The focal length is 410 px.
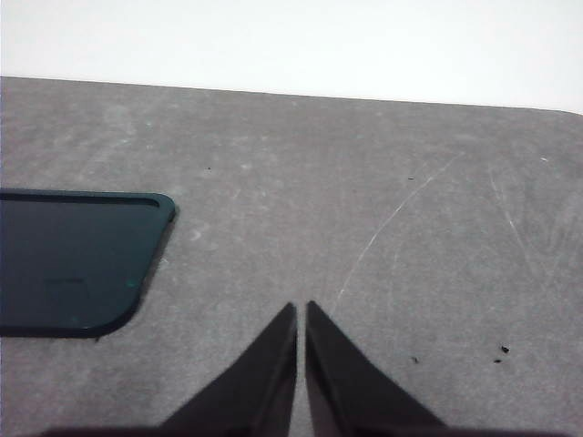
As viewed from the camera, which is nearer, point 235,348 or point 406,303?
point 235,348

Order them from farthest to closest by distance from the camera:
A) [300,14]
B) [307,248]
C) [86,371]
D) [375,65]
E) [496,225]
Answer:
1. [375,65]
2. [300,14]
3. [496,225]
4. [307,248]
5. [86,371]

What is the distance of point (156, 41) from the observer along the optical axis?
2.102 ft

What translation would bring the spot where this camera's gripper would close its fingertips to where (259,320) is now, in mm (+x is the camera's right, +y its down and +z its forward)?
(-27, 39, 148)

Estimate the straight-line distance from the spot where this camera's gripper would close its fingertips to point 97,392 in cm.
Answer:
16.1

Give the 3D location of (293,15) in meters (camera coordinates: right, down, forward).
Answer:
(-0.008, -0.306, 0.623)

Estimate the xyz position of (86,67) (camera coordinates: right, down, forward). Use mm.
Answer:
(-339, -240, 660)

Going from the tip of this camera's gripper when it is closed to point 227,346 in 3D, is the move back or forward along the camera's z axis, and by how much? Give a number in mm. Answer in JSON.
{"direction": "forward", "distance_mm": 129}

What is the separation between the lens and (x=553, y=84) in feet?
2.241

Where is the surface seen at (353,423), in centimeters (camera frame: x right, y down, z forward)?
(0.9, 3.3, 6.7)

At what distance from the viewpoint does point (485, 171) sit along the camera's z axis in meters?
0.488

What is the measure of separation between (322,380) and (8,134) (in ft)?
1.785

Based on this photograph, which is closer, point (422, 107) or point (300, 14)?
point (300, 14)

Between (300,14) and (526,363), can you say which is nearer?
(526,363)

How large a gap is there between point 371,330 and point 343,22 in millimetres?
517

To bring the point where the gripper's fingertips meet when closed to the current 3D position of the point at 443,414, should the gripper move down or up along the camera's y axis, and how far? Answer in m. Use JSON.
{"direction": "down", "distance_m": 0.078}

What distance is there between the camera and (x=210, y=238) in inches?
13.48

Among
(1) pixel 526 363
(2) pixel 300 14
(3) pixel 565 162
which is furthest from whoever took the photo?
(2) pixel 300 14

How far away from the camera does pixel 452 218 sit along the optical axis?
0.395 m

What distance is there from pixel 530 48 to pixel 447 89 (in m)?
0.135

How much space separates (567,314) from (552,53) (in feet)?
1.750

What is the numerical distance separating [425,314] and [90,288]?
0.757 ft

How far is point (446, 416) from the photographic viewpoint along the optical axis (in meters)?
0.224

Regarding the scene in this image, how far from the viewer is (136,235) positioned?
334mm

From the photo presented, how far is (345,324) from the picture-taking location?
10.77 inches

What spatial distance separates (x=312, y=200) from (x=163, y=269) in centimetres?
16.1

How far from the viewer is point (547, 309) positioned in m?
0.299
